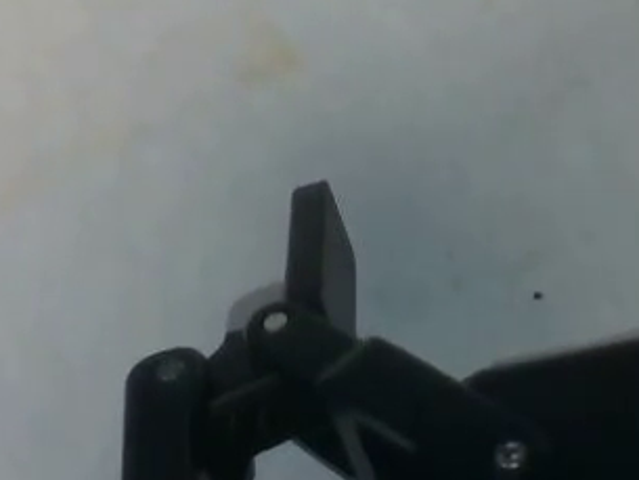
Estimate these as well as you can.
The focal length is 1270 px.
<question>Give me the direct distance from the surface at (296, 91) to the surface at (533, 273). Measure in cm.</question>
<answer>It comes to 8.9 cm.</answer>
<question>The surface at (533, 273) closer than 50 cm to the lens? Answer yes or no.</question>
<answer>yes</answer>
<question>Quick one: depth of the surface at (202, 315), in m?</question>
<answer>I'd estimate 0.389 m.</answer>
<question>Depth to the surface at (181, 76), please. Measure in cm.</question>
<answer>I'd estimate 35.2 cm.</answer>
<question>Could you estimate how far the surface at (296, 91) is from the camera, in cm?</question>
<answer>The surface at (296, 91) sits about 35.2 cm away.</answer>
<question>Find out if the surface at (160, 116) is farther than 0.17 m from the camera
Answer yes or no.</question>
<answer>yes</answer>
